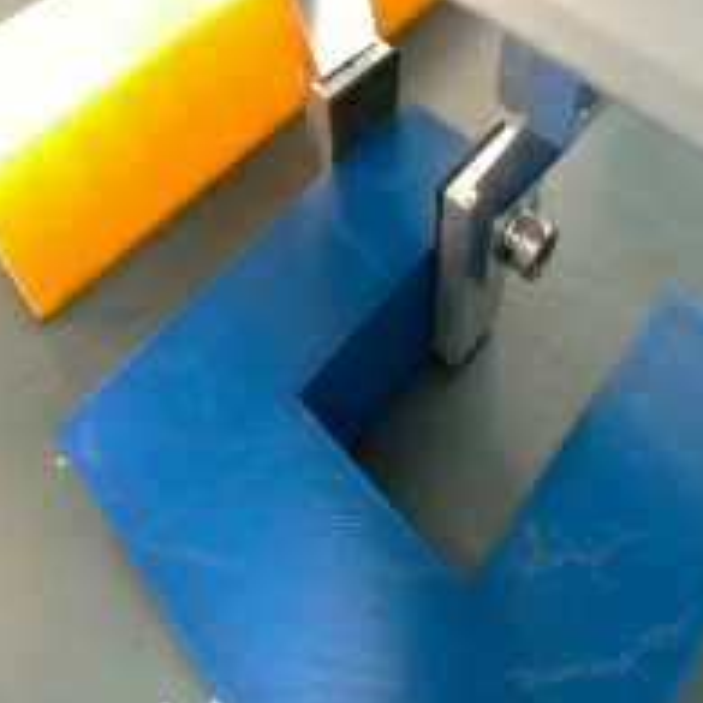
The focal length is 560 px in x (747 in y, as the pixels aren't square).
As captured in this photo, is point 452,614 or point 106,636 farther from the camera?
point 106,636

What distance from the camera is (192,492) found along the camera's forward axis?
0.11 m

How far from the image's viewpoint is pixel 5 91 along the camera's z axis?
14.0 centimetres

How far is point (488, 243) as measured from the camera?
0.442 feet

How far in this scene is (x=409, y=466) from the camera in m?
0.13

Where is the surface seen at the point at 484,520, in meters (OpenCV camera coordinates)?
(0.030, 0.029, 0.125)

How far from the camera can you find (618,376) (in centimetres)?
11.7

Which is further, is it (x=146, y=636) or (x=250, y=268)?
(x=250, y=268)

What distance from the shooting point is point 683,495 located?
0.342 feet

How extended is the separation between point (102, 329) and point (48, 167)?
0.108 ft

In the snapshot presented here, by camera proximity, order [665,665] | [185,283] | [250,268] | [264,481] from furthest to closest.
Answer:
[185,283] > [250,268] > [264,481] > [665,665]

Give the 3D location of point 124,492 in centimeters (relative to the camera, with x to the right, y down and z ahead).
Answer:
(-4.6, 2.1, 11.5)

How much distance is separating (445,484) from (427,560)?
2.9 centimetres

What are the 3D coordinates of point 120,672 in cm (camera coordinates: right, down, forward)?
(-4.7, 5.0, 11.5)

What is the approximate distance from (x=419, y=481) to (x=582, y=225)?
0.263 feet

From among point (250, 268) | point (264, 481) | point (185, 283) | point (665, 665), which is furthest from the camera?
point (185, 283)

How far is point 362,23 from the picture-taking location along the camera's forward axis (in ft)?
0.49

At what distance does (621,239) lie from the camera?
16.1 centimetres

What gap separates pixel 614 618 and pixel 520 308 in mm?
71

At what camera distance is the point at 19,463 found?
0.14m

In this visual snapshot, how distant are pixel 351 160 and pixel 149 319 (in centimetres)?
6.4

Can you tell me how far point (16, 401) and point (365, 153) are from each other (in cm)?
10.3
